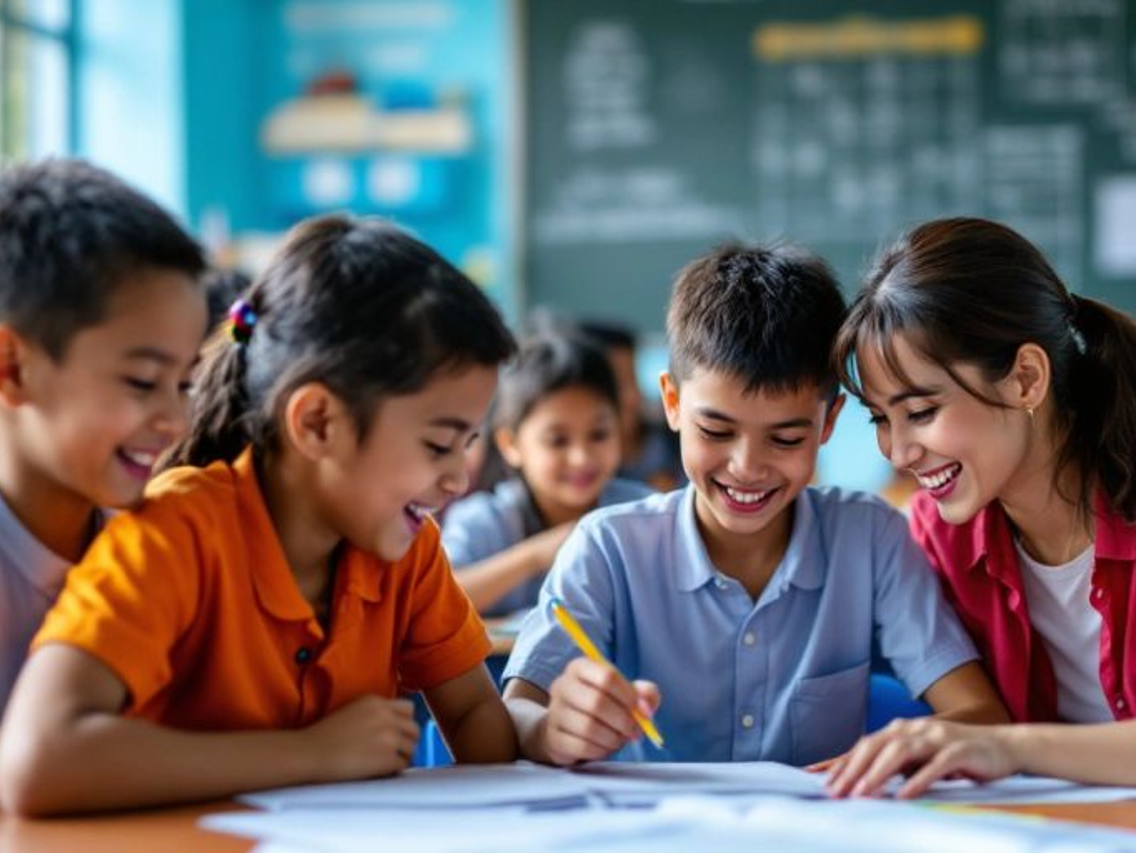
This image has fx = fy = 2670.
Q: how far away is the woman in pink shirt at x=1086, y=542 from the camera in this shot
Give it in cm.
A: 212
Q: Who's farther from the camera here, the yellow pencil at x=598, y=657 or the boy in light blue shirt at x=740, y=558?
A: boy in light blue shirt
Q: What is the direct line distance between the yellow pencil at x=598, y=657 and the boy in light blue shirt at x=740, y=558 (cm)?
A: 37
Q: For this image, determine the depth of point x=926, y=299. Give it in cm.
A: 200
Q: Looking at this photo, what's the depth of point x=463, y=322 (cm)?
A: 178
